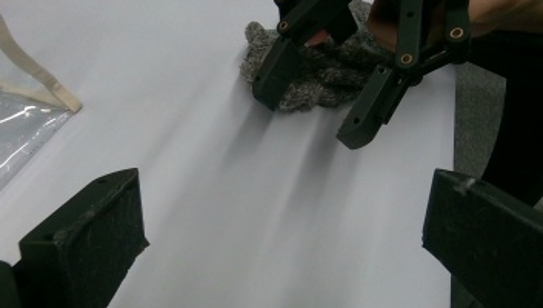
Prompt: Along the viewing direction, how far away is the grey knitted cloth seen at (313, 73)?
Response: About 29.3 centimetres.

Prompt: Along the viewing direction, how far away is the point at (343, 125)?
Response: About 16.6 centimetres.

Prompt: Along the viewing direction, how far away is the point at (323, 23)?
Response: About 20.3 centimetres.

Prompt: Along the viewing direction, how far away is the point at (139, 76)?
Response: About 30.2 centimetres.

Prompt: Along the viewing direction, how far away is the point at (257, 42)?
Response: About 29.5 centimetres.

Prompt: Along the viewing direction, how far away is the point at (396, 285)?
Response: About 20.1 centimetres.

